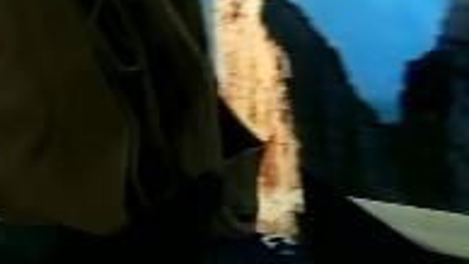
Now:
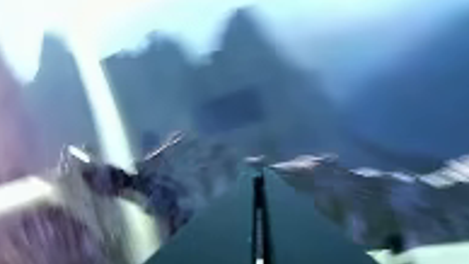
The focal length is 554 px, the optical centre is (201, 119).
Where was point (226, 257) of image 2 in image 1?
on the gripper
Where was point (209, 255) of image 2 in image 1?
on the gripper
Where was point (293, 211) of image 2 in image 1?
on the gripper
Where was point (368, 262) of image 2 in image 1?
on the gripper
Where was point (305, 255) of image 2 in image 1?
on the gripper
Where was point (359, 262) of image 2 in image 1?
on the gripper
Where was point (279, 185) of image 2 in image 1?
on the gripper
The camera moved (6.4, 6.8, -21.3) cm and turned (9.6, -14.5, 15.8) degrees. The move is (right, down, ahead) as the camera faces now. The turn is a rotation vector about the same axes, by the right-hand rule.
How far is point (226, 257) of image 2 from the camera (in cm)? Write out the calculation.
Same point in image 1: it moves with the camera, so can't triangulate
Depth by eye ≈ 11.1 cm
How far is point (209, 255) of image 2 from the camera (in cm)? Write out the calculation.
Same point in image 1: it moves with the camera, so can't triangulate
Depth by eye ≈ 11.2 cm
